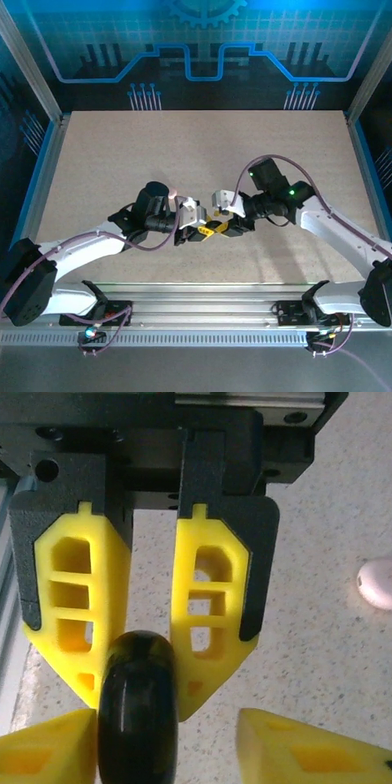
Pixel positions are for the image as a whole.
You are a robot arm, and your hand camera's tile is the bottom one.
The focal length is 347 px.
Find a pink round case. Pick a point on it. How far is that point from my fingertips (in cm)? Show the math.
Where the fingertips would meet: pixel (167, 725), depth ≈ 9.3 cm
Pink round case: pixel (387, 583), depth ≈ 29.4 cm
Forward = object depth − fingertip depth = 29.4 − 9.3 = 20.1 cm
Right of the fingertips ≈ 19.1 cm
Down from the fingertips ≈ -4.6 cm
Straight-line distance = √(forward² + right² + down²) = √(20.1² + 19.1² + (-4.6)²) = 28.1 cm
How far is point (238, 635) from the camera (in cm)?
9.6
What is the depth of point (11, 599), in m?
0.303
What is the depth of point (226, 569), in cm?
9.4
